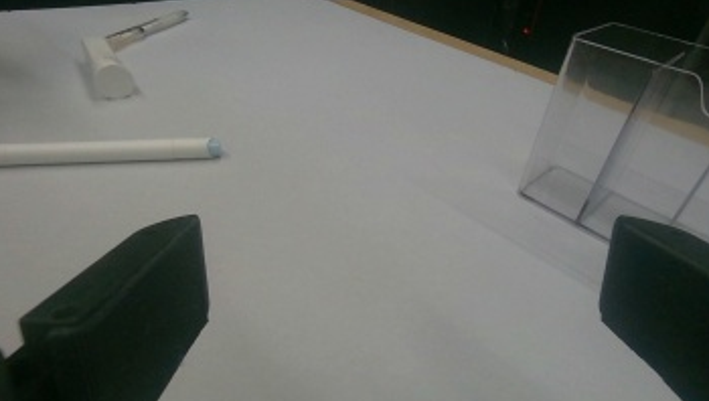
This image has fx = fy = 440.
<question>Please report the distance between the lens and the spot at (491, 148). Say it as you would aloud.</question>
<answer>Thirteen inches</answer>
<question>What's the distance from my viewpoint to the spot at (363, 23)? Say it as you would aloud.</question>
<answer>Twenty-three inches</answer>
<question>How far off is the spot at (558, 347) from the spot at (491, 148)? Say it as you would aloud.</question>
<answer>Seven inches</answer>
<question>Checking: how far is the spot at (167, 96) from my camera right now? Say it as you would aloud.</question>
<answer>Fourteen inches</answer>
